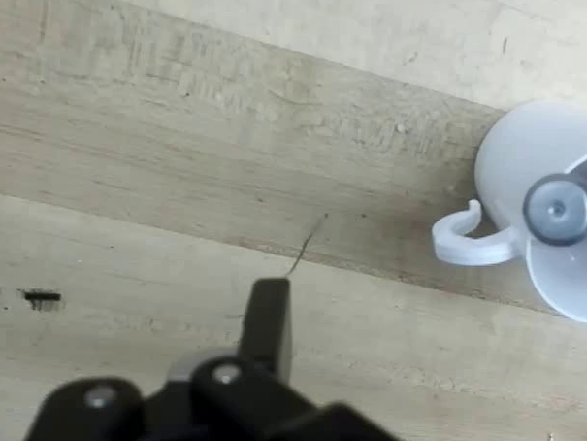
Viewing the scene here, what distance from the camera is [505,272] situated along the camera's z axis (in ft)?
1.127

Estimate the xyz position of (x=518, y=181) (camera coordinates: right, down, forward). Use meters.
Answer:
(0.085, -0.015, 0.264)

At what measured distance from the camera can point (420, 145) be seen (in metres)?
0.317

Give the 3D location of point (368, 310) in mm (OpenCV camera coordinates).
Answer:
(37, 44, 347)

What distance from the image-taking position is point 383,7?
0.294 m

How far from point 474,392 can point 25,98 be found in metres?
0.258

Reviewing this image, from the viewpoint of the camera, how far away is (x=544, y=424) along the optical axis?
380mm

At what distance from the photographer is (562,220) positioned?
0.191 metres

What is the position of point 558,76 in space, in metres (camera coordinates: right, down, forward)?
(0.117, -0.064, 0.308)

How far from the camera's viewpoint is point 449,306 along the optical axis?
34.9 cm

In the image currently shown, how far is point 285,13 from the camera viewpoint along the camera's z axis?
294 mm

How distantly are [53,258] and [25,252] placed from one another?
0.012m

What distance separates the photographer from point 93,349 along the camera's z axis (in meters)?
0.348

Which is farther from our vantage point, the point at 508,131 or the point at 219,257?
the point at 219,257

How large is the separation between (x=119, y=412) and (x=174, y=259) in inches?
9.07

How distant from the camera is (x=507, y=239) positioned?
25.4 cm

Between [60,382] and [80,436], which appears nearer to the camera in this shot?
[80,436]

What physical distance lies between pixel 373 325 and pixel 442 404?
63 millimetres

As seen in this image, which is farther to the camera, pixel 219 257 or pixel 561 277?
pixel 219 257

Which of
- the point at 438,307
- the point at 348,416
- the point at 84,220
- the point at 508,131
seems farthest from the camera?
the point at 438,307

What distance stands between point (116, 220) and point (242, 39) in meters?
0.098

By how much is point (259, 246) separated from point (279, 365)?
0.206 meters

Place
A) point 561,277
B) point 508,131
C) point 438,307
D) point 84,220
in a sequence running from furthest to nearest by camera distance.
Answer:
point 438,307, point 84,220, point 508,131, point 561,277
